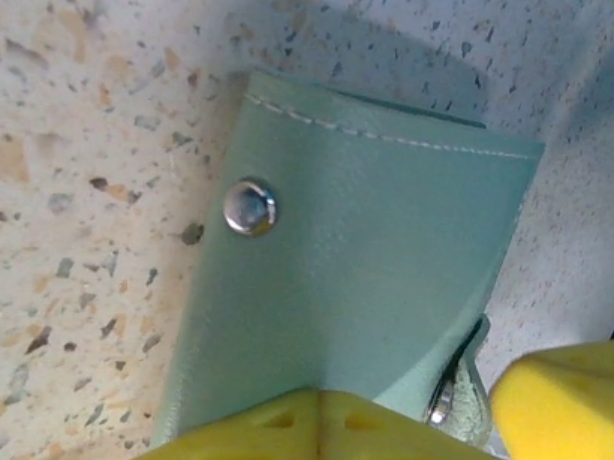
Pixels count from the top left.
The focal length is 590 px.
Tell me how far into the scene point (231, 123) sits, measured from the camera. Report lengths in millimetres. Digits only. 76
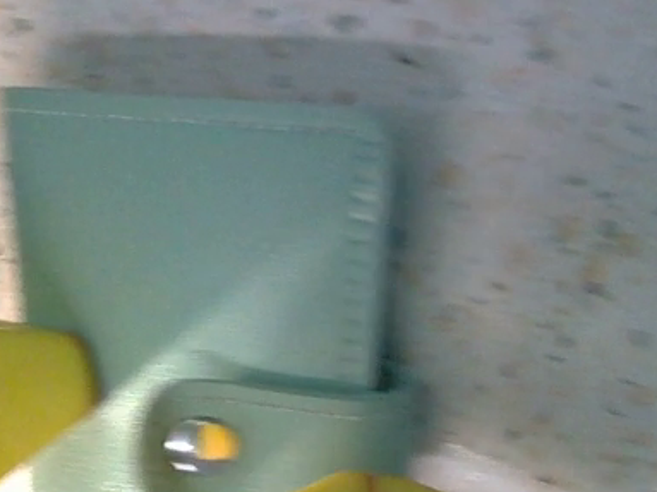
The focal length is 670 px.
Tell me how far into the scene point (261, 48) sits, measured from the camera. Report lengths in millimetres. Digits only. 117
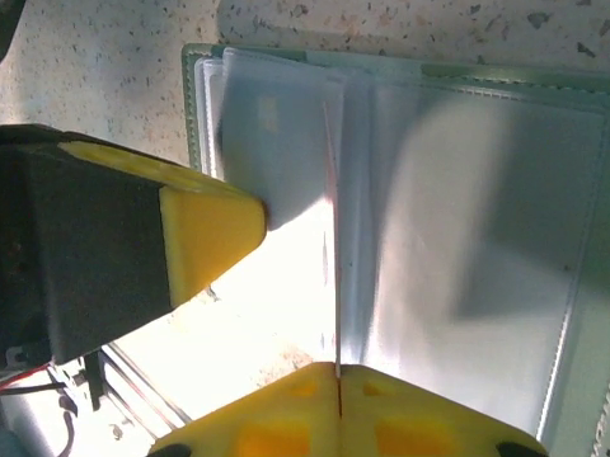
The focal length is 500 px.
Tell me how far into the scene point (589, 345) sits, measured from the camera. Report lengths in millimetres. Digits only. 105
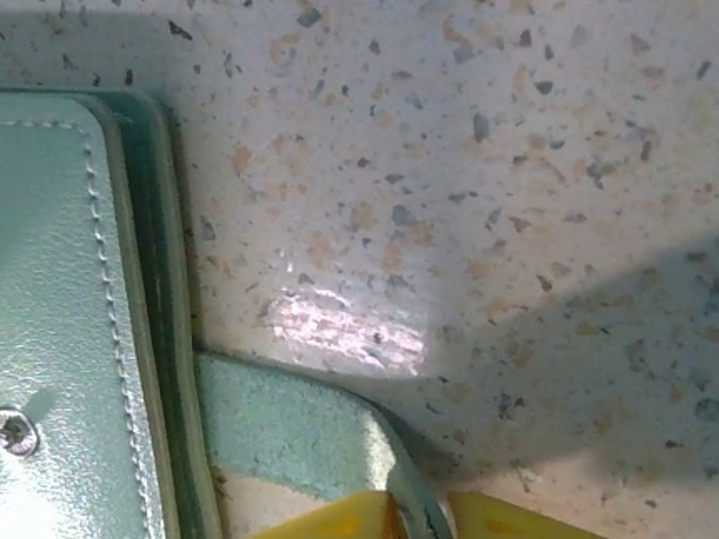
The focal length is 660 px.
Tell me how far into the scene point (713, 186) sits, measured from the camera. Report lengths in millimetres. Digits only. 69
